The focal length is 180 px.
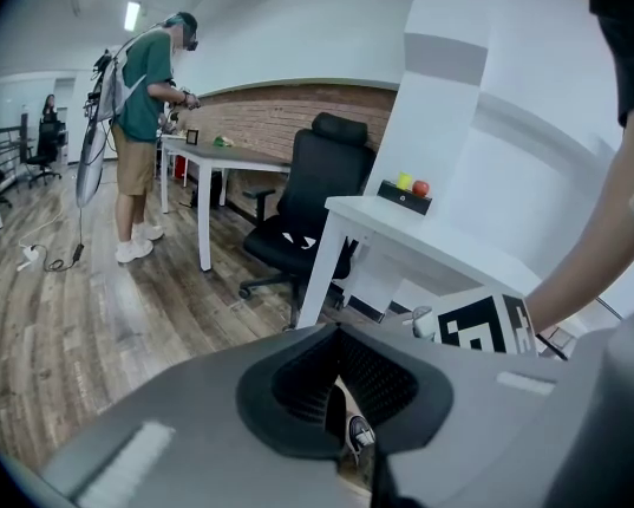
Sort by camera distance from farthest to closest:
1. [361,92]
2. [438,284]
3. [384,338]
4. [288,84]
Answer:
[288,84] → [361,92] → [438,284] → [384,338]

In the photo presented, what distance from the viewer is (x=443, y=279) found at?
348 mm

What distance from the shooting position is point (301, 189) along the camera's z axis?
1069 mm

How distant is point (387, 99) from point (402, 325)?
132.5 centimetres

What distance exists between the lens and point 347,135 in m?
0.95

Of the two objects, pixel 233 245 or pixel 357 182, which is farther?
pixel 233 245

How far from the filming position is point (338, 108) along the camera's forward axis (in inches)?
42.02

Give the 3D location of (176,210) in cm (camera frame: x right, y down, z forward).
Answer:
(-161.1, -45.0, 175.2)

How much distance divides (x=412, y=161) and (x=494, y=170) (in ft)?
1.68

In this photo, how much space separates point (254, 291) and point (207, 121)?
9.061 feet

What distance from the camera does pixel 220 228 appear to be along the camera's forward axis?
1.70m

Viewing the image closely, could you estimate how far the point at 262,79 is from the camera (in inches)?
47.47

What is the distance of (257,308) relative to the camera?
1.05 meters

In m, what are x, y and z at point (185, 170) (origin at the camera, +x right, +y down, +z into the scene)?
(-2.133, -1.269, 2.379)

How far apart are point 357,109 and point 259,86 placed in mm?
1197

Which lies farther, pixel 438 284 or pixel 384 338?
pixel 438 284

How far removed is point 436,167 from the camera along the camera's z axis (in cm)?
71.3
